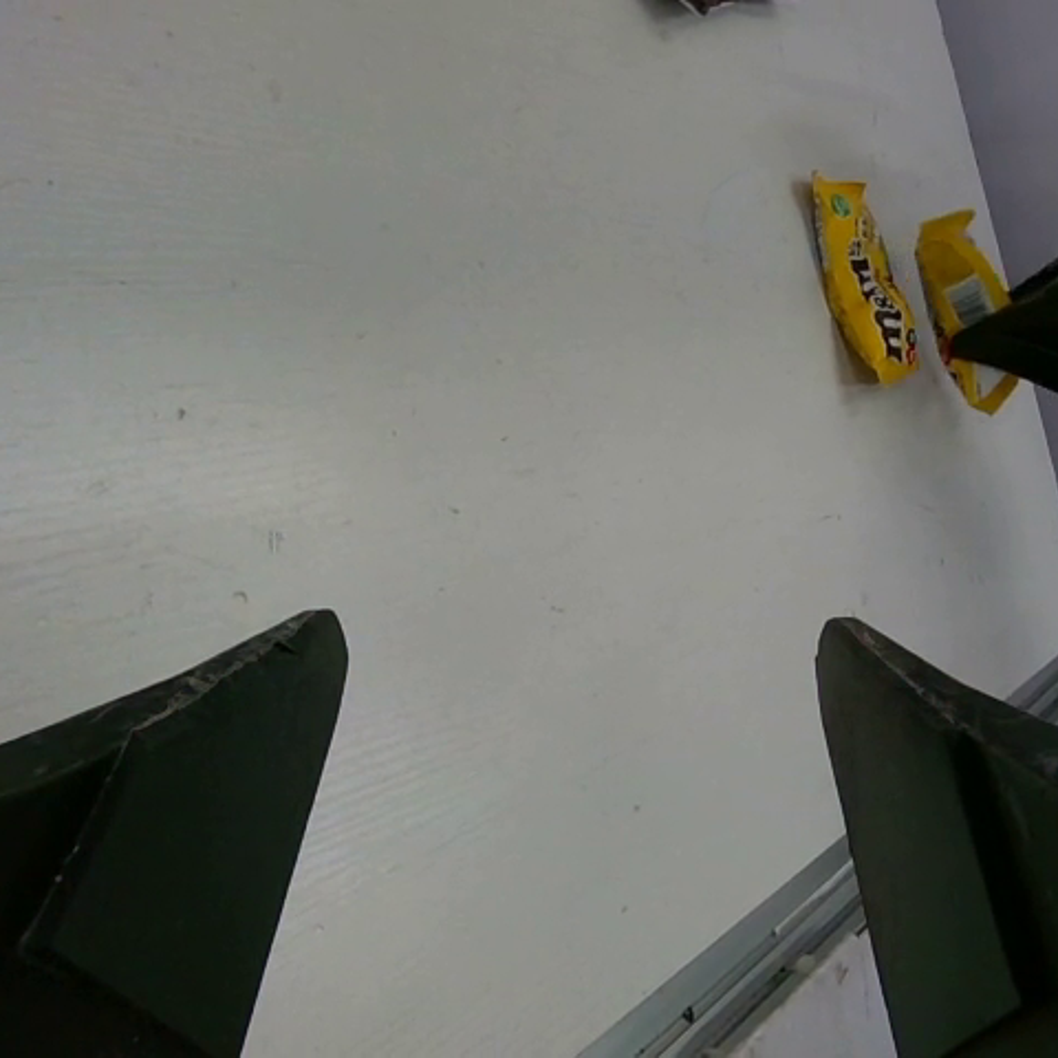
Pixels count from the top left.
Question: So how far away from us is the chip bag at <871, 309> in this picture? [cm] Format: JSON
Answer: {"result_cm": 49.4}

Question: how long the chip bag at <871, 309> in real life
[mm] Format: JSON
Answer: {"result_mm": 123}

